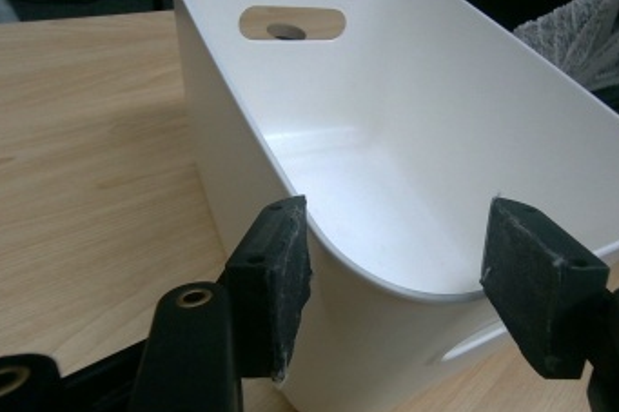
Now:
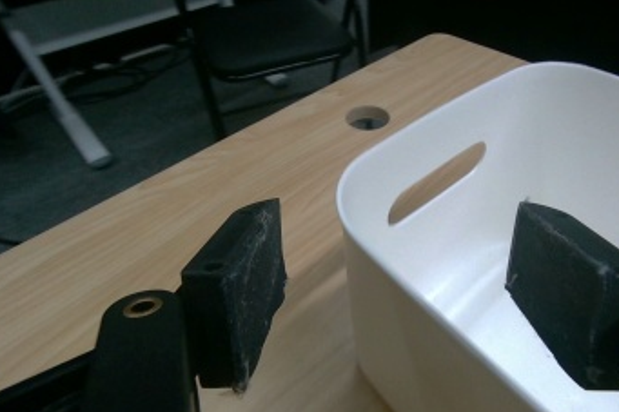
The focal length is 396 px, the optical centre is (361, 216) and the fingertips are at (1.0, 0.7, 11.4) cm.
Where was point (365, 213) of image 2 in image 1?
[212, 7]
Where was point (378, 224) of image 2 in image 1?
[226, 29]
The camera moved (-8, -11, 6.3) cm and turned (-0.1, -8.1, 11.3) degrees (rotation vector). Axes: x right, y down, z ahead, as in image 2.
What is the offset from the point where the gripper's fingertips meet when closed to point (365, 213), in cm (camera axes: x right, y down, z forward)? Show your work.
Match in image 1: (212, 7)
Lens distortion: small
Corrected for the turn = (212, 7) rotated by (0.1, 8.1, -11.3) degrees = (237, 42)
Shift in y = 42 - 213 = -171 px
Pixels from centre = 42 - 216 = -174 px
Depth = (focal length * move down - pixels from centre * move ahead) / shift = (396 * (-11) - (-174) * 6.3) / (-171) = (-4356 - (-1096.2)) / (-171) = -3259.8 / (-171) = 19.1 cm
Right of the camera = (x - centre x) * depth / focal length = (365 - 361) * 19.1 / 396 = 0.2 cm
Down from the camera = (y - centre y) * depth / focal length = (213 - 216) * 19.1 / 396 = -0.1 cm
From the fingertips = (right, down, depth) - fingertips = (0.2, -0.1, 19.1) - (1.0, 0.7, 11.4) = (-0.8, -0.8, 7.7) cm
Would the fingertips close on that exact spot? no
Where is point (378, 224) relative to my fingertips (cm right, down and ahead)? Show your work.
Match in image 1: (226, 29)
Lens distortion: small
Corrected for the turn = (226, 29) rotated by (0.1, 8.1, -11.3) degrees = (253, 60)
Shift in y = 60 - 224 = -164 px
Pixels from centre = 60 - 216 = -156 px
Depth = (focal length * move down - pixels from centre * move ahead) / shift = (396 * (-11) - (-156) * 6.3) / (-164) = (-4356 - (-982.8)) / (-164) = -3373.2 / (-164) = 20.6 cm
Right of the camera = (x - centre x) * depth / focal length = (378 - 361) * 20.6 / 396 = 0.9 cm
Down from the camera = (y - centre y) * depth / focal length = (224 - 216) * 20.6 / 396 = 0.4 cm
From the fingertips = (right, down, depth) - fingertips = (0.9, 0.4, 20.6) - (1.0, 0.7, 11.4) = (-0.1, -0.3, 9.2) cm
Would the fingertips close on that exact spot? no
